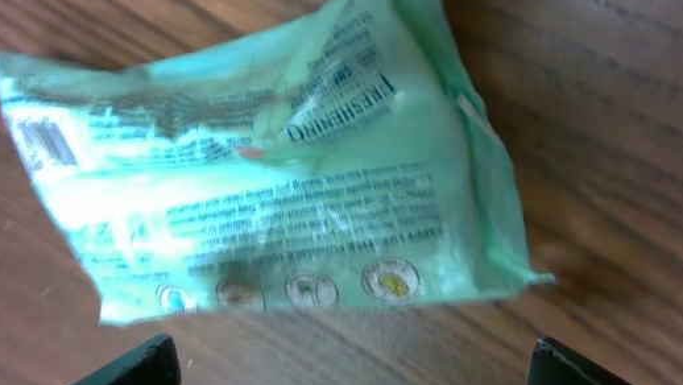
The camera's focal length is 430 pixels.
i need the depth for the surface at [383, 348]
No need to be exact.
126 mm
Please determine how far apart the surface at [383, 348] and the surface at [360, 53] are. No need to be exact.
88 mm
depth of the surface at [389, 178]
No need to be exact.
83 mm
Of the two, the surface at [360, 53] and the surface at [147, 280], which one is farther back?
the surface at [147, 280]
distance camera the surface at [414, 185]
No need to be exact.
83 mm
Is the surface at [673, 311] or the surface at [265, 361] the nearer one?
the surface at [673, 311]
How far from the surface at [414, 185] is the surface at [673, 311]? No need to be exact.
76 mm
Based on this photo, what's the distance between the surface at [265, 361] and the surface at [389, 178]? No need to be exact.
87 mm
